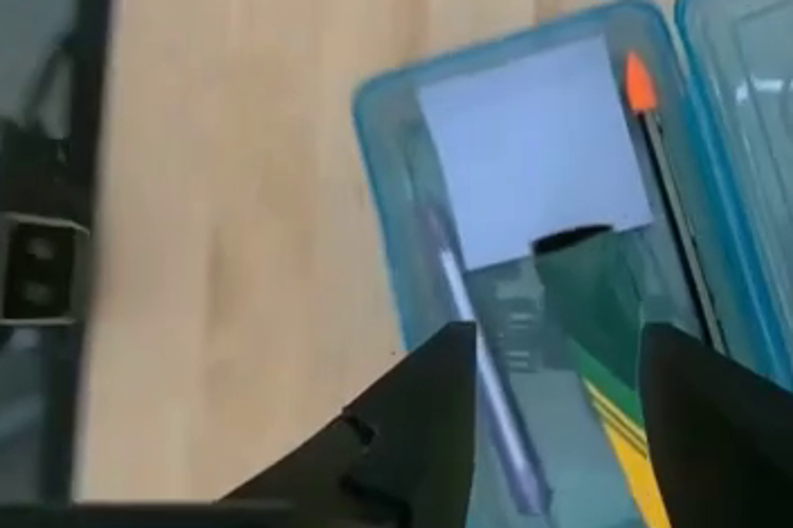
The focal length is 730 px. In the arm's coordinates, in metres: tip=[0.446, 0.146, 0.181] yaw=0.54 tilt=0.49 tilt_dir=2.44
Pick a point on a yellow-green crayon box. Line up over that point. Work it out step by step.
Yellow-green crayon box: at (605, 342)
Spot straight below the gripper: (595, 324)
Error right in the picture ≈ 0.003 m
Error up in the picture ≈ -0.005 m
Picture right, in the arm's axes = (cos(yaw), sin(yaw)) = (cos(0.54), sin(0.54)) = (0.858, 0.514)
Picture up, in the arm's axes = (-sin(yaw), cos(yaw)) = (-0.514, 0.858)
Move = error right × picture right + error up × picture up = 0.003 × (0.858, 0.514) + (-0.005) × (-0.514, 0.858) = (0.005, -0.003) m
New position = tip + move = (0.446, 0.146) + (0.005, -0.003) = (0.451, 0.143) m
Length of the move = √(0.005² + (-0.003)²) = 0.006 m
Already lined up (within 0.02 m)? 0.006 < 0.02, so yes
